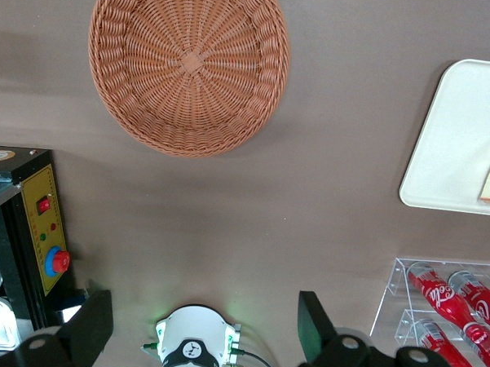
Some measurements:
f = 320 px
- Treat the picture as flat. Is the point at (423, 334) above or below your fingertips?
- Below
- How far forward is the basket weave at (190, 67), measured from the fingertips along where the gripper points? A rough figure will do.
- Approximately 0.38 metres
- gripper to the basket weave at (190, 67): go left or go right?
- Left
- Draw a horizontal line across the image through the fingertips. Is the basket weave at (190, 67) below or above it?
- Above
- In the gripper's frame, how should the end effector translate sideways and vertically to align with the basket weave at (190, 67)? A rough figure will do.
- Left by 0.05 metres / up by 0.20 metres
